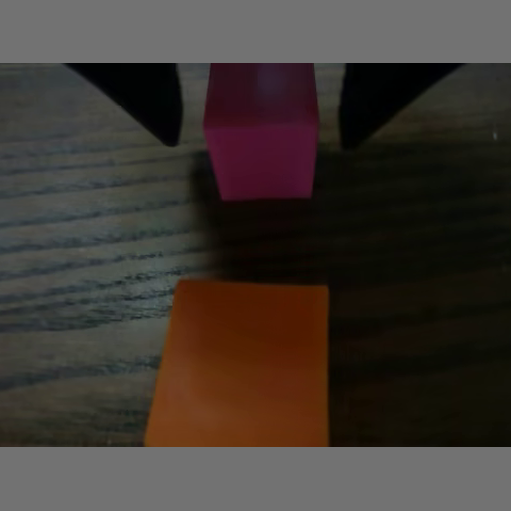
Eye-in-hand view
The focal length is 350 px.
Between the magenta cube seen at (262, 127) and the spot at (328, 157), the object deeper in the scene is the spot at (328, 157).
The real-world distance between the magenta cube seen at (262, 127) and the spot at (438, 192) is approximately 5.4 centimeters.
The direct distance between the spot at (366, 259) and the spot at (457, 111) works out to 6.2 centimeters.
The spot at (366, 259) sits 8.7 centimeters from the camera.
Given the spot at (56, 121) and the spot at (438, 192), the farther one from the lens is the spot at (56, 121).
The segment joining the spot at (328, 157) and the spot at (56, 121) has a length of 9.3 centimeters.
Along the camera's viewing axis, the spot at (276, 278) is 8.7 centimeters out.
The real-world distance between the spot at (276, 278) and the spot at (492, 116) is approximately 8.7 centimeters.
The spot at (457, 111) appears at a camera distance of 10.7 centimeters.
